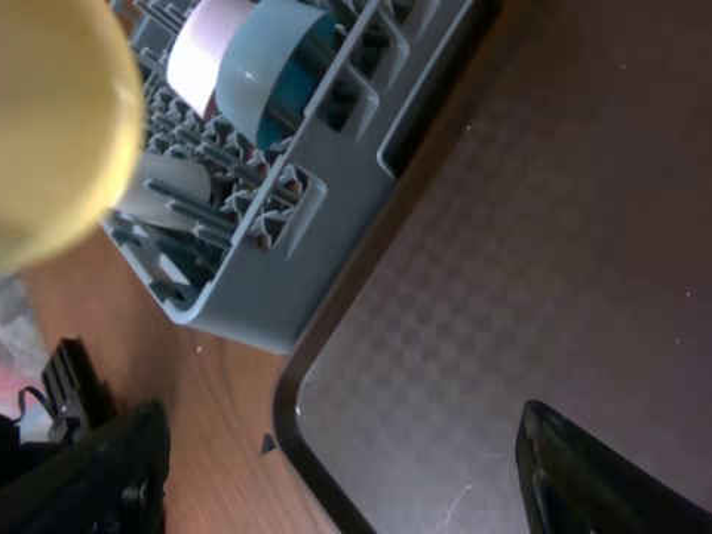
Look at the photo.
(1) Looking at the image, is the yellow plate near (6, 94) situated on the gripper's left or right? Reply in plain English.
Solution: From the hand's current position, the yellow plate is to the left.
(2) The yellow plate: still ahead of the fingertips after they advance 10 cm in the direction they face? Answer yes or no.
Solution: yes
